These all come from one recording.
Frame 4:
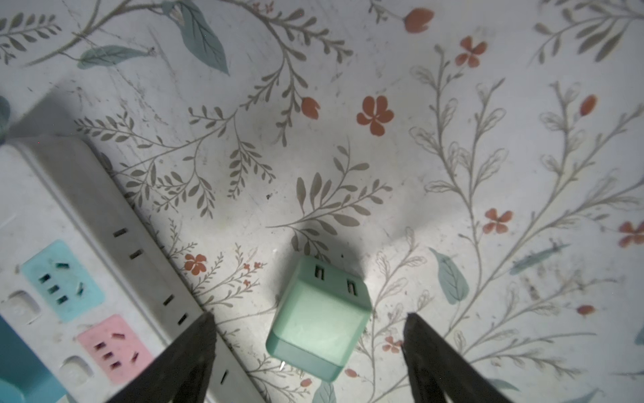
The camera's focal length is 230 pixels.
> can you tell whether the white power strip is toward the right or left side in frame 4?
Left
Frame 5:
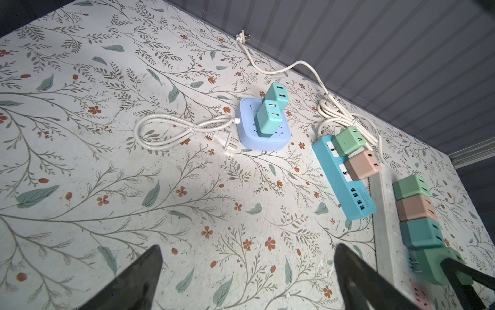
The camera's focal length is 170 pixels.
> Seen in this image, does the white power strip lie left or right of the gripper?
Right
